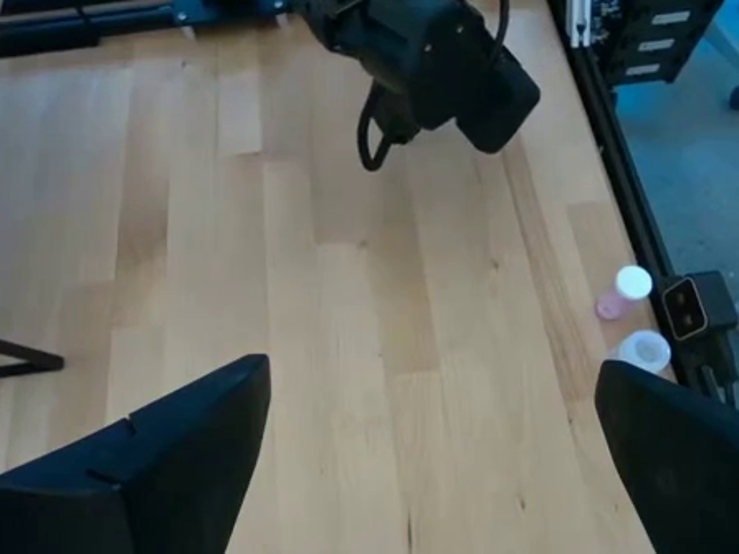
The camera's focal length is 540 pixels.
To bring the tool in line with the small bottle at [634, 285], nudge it right.
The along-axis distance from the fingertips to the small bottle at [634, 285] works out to 11.2 inches.
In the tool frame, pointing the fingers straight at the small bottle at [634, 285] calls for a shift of 6.9 inches to the right and 3.1 inches down.
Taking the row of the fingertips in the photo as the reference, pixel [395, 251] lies above it.
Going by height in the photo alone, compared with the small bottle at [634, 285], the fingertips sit lower.
